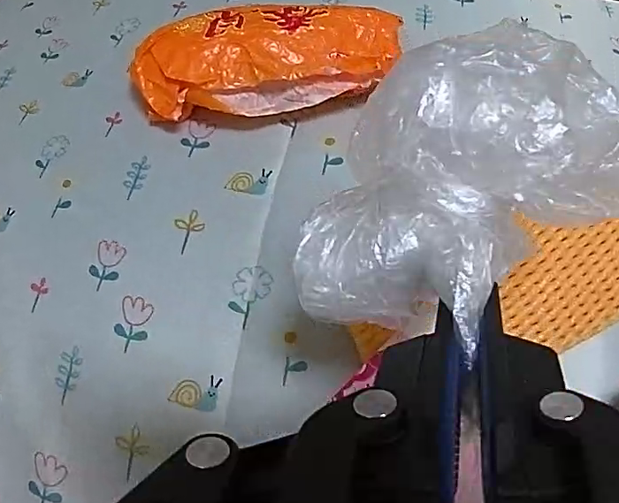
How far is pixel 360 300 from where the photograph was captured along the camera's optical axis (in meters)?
0.120

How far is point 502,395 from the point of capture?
0.082m

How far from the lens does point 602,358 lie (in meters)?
0.195

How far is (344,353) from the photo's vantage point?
0.207 meters

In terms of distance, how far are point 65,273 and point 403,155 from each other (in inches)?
7.11

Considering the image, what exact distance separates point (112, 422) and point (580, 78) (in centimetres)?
20.2

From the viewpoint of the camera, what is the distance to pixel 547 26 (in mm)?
295

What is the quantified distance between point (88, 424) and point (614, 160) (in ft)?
0.672

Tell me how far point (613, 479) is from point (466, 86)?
0.083 m

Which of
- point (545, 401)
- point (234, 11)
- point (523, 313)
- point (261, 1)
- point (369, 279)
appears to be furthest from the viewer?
point (261, 1)

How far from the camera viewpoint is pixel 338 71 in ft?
0.811

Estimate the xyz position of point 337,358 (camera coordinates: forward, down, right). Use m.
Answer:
(0.206, 0.041, 0.009)

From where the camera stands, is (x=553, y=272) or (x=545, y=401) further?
(x=553, y=272)

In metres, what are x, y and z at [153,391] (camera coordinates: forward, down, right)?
(0.204, 0.055, -0.063)

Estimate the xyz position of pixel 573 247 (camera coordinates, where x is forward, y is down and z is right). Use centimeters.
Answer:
(19.6, 0.0, 10.3)

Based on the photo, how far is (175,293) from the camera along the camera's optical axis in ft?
0.733

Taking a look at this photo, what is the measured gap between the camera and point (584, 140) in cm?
11.2

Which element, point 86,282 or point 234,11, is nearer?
point 86,282

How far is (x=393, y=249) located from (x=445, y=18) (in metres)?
0.245

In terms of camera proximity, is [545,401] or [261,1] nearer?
[545,401]

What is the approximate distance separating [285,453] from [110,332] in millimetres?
158

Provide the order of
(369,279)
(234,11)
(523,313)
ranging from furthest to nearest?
(234,11) > (523,313) > (369,279)

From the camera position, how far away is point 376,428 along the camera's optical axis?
3.04 inches
